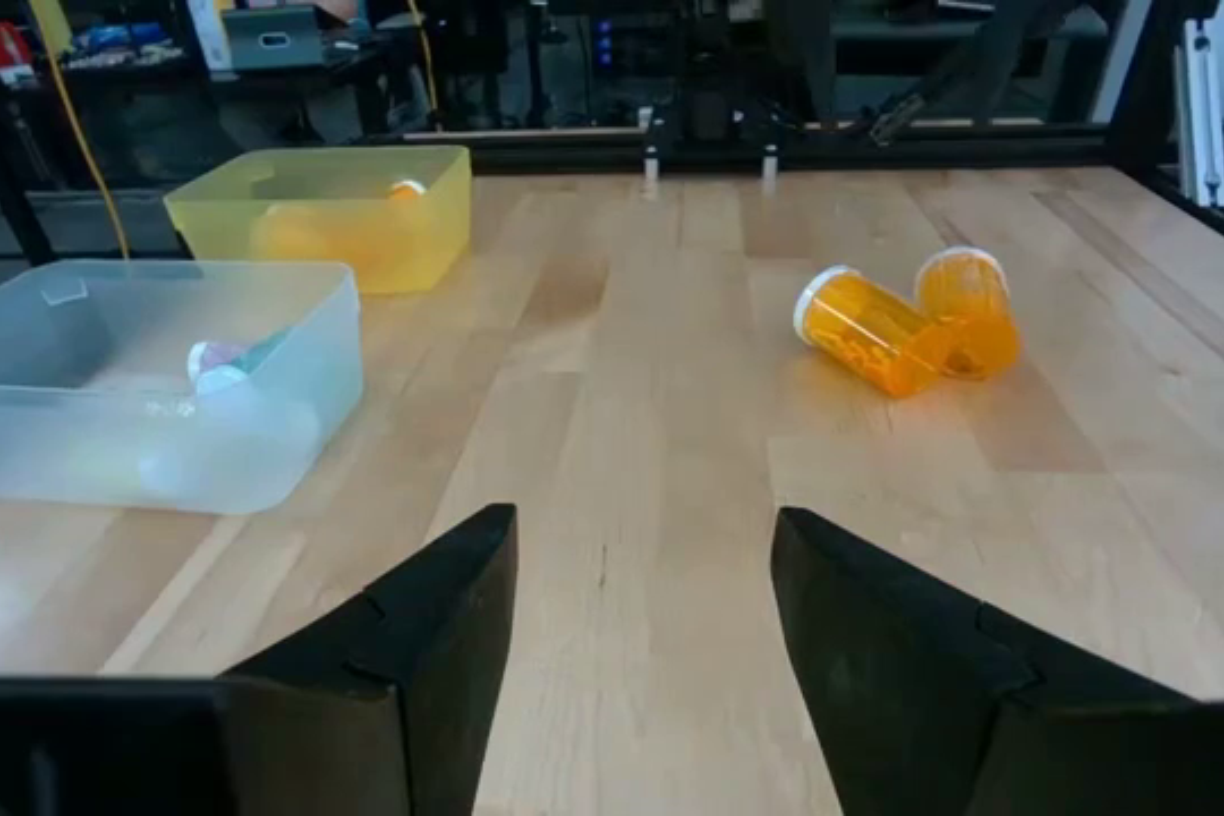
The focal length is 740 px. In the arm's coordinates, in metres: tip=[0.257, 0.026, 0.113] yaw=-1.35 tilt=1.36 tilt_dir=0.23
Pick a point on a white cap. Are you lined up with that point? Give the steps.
White cap: at (819, 282)
Going straight down, the gripper lands: below the image
Offset right in the image ≈ 0.111 m
Offset up in the image ≈ 0.284 m
Image right, in the arm's axes = (cos(yaw), sin(yaw)) = (cos(-1.35), sin(-1.35)) = (0.219, -0.976)
Image up, in the arm's axes = (-sin(yaw), cos(yaw)) = (0.976, 0.219)
Move = offset right × image right + offset up × image up = 0.111 × (0.219, -0.976) + 0.284 × (0.976, 0.219) = (0.301, -0.046) m
Target = tip + move = (0.257, 0.026) + (0.301, -0.046) = (0.558, -0.020) m
Length of the move = √(0.301² + (-0.046)²) = 0.304 m
Lined up (within 0.02 m)? 0.304 ≥ 0.02, so no
